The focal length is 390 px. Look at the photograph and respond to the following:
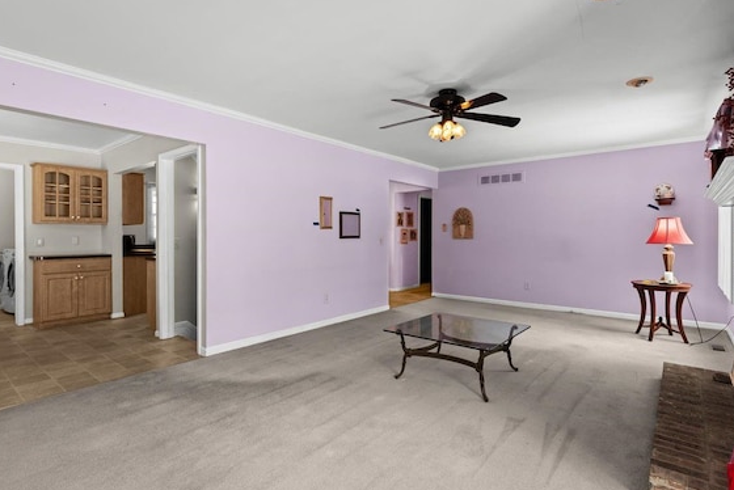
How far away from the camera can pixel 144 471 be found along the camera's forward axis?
209 centimetres

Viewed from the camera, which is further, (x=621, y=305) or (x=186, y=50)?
(x=621, y=305)

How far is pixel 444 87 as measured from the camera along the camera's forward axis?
3.32 m

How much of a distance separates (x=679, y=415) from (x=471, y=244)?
4.86m

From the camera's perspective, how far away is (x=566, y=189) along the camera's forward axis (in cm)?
594

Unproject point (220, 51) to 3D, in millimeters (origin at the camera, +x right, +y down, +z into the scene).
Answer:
(-1006, -1337, 2707)

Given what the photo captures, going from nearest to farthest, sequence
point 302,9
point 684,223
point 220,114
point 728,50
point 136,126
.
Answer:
point 302,9 < point 728,50 < point 136,126 < point 220,114 < point 684,223

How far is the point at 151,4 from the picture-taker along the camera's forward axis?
84.4 inches

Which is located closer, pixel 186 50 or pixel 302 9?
pixel 302 9

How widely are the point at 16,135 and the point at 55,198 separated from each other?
0.86 metres

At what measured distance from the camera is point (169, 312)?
4634mm

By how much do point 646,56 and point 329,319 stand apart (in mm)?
4272

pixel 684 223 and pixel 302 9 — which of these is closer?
pixel 302 9

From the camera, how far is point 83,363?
3.77m

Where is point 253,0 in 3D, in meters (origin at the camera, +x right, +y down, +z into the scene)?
(-0.61, -1.32, 2.10)

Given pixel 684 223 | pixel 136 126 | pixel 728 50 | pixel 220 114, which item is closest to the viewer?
pixel 728 50

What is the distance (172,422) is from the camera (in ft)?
8.56

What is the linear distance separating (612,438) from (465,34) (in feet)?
8.56

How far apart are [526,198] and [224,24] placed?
531 cm

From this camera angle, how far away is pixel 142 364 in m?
3.74

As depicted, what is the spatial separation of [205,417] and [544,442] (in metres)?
2.14

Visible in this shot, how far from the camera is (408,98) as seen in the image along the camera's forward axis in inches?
142

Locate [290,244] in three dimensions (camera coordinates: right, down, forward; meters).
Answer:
(-0.92, -0.01, 4.77)
